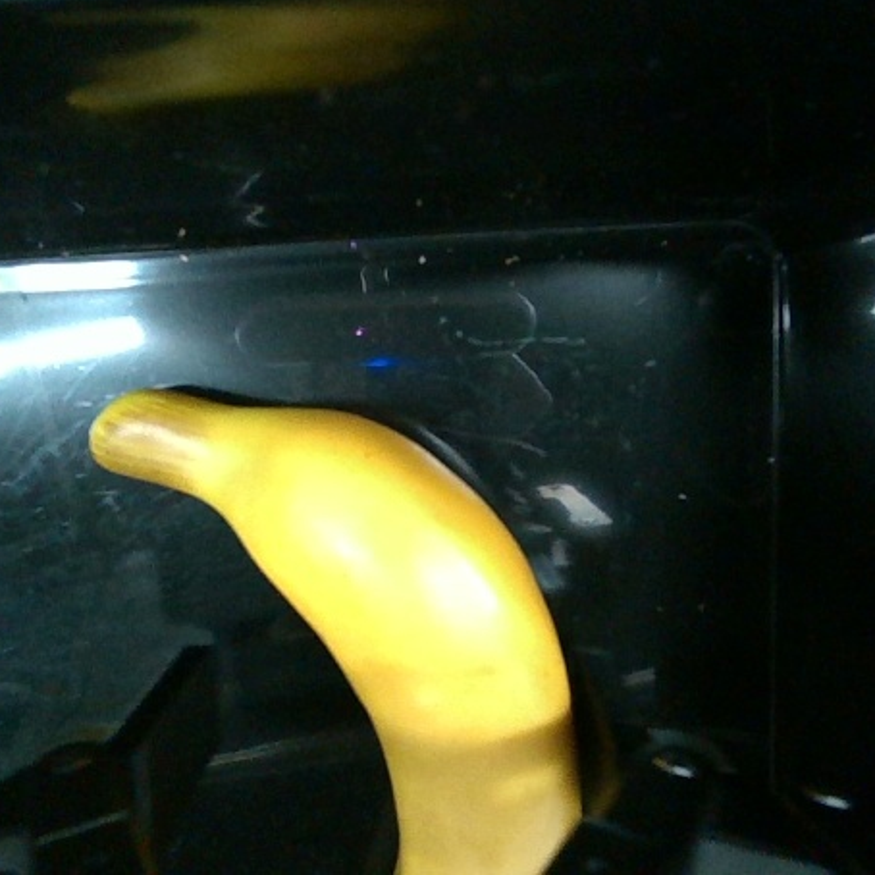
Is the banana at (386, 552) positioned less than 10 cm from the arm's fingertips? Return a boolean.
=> True
